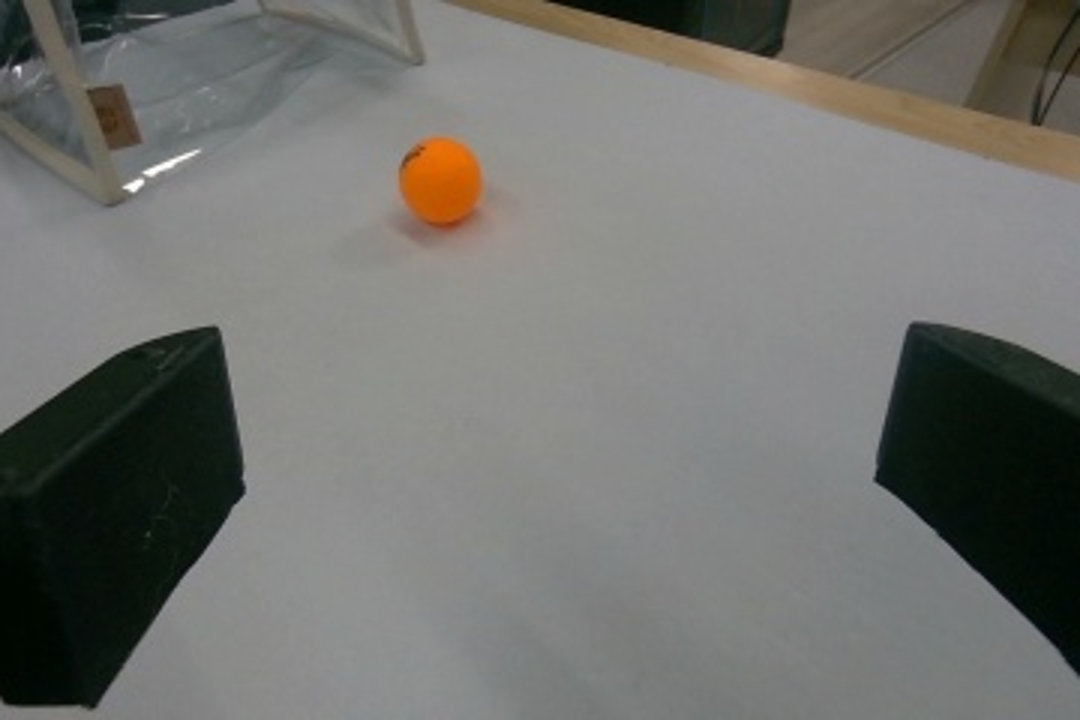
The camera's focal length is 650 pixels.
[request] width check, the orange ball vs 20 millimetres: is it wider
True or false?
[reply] true
